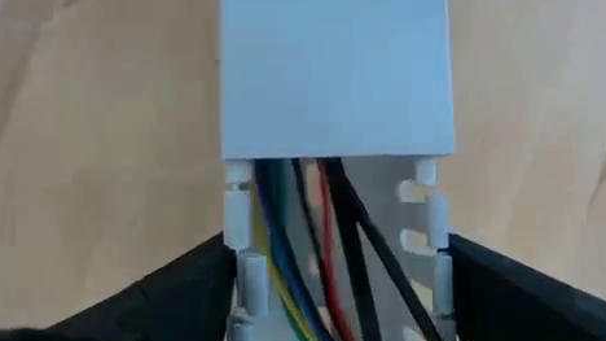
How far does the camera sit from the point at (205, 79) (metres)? about 0.18 metres
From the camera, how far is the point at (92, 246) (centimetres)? about 17 centimetres
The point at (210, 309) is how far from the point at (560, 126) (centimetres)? about 23 centimetres
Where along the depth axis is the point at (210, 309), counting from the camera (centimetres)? about 8 centimetres
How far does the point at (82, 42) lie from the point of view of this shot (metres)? about 0.16 metres
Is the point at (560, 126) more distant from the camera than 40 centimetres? no
